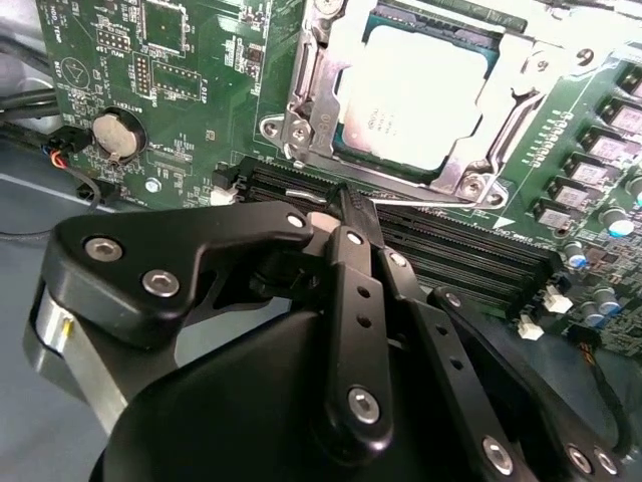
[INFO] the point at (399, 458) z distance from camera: 2.6 inches
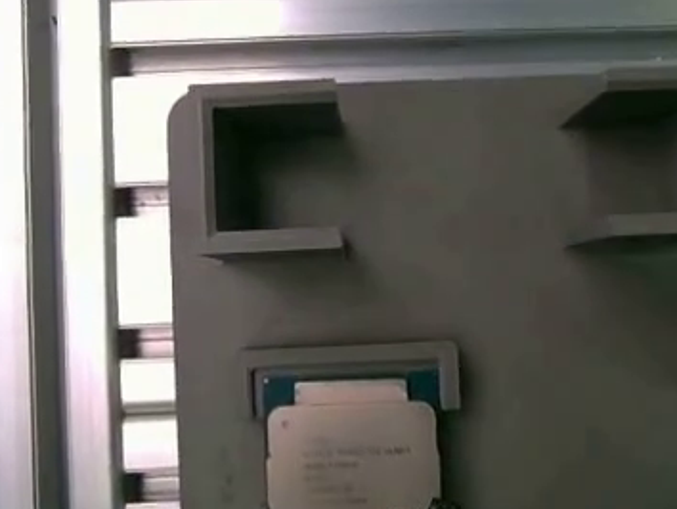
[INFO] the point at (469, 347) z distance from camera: 8.1 inches
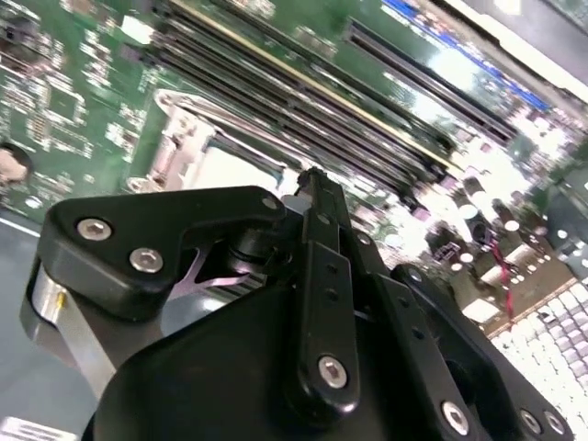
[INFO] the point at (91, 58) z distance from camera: 6.6 inches
